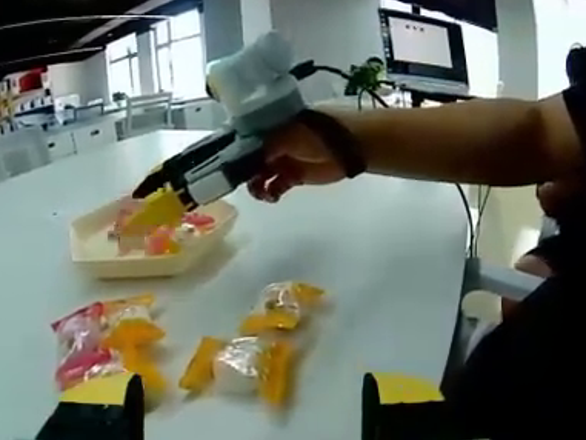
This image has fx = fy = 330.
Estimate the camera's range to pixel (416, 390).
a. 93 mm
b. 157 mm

a

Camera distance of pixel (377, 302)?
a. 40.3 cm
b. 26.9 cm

b

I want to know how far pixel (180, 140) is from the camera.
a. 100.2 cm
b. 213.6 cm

a

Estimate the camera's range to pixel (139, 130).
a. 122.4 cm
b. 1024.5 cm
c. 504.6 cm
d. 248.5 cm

d

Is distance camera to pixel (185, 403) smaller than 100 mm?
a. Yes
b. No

b

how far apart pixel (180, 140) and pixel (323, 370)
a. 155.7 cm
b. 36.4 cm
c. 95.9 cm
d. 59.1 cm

c

